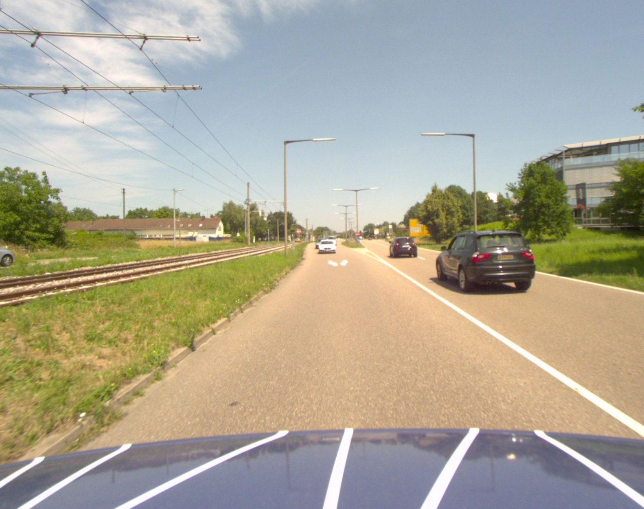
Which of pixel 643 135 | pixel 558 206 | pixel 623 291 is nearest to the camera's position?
pixel 623 291

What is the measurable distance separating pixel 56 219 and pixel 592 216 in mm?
72966

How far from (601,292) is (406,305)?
17.9 feet

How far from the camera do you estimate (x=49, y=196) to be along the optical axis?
42257mm

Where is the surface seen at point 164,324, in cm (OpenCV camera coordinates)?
(-262, 117, 651)

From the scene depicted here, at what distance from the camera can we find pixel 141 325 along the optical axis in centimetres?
621

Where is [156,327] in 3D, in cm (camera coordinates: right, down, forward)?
(-263, 116, 623)

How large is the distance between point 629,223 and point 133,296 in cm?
6733

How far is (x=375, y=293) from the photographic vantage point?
1101 centimetres

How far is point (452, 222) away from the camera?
187 feet

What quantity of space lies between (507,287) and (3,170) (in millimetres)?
45289

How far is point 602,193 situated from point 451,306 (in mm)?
64121

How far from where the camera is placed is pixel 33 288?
11248 mm

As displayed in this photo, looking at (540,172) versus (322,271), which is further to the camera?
(540,172)

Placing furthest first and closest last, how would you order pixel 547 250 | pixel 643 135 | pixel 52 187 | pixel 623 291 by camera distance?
1. pixel 643 135
2. pixel 52 187
3. pixel 623 291
4. pixel 547 250

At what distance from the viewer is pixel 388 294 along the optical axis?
10.8 metres

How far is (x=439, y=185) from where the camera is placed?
2349 inches

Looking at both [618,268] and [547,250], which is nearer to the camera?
[547,250]

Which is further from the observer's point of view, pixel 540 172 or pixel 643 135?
pixel 643 135

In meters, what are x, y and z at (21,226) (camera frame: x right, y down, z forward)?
(-27.47, -2.61, 36.42)

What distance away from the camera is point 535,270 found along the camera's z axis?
7.54m

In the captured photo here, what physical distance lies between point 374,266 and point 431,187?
143 ft

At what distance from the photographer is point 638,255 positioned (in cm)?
1524
